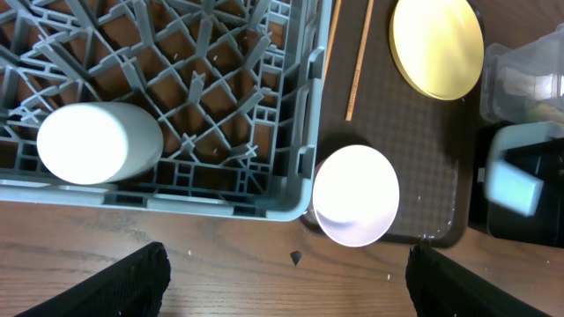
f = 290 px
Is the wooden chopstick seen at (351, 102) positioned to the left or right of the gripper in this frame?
Right
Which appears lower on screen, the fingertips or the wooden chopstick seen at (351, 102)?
The fingertips
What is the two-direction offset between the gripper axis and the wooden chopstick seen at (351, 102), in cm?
Right 9.1 cm, down 3.1 cm
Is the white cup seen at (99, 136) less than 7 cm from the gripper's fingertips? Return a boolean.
False
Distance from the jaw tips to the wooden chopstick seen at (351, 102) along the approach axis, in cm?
31.4 cm
